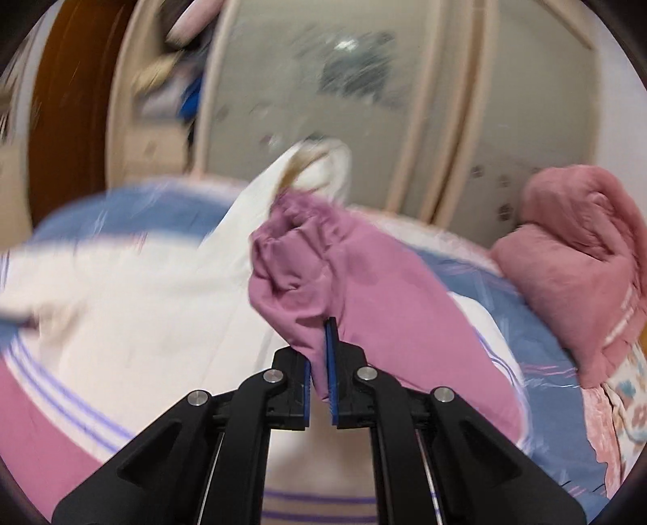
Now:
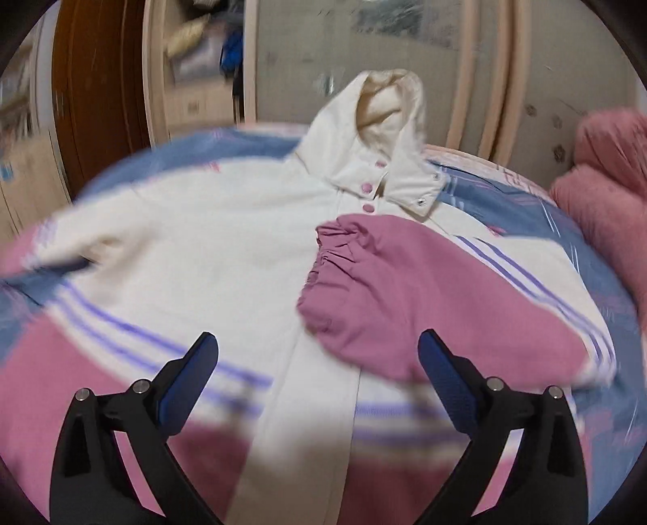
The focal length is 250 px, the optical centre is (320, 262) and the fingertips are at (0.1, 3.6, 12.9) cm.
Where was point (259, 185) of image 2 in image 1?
[173, 273]
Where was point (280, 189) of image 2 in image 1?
[192, 277]
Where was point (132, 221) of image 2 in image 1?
[67, 296]
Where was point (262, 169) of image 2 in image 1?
[178, 254]
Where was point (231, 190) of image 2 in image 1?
[150, 273]
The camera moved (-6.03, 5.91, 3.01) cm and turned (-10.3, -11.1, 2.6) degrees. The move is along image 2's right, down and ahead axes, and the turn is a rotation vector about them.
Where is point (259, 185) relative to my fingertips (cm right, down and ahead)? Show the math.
Same point in image 1: (173, 273)
Lens distortion: too large to triangulate
Depth ~ 29.1 cm
Right of the camera ~ -7.4 cm
Down from the camera ~ -9.5 cm
Offset = (right, down, depth) - fingertips = (-7.4, -9.5, 29.1) - (0.1, 3.6, 12.9) = (-7.5, -13.1, 16.2) cm
Is that point where the fingertips would close? no
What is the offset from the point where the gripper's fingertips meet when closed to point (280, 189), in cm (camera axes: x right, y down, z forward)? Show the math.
Same point in image 1: (192, 277)
Lens distortion: too large to triangulate
Depth ~ 29.1 cm
Right of the camera ~ -4.9 cm
Down from the camera ~ -8.9 cm
Offset = (right, down, depth) - fingertips = (-4.9, -8.9, 29.1) - (0.1, 3.6, 12.9) = (-5.0, -12.5, 16.2) cm
Is that point where the fingertips would close? no
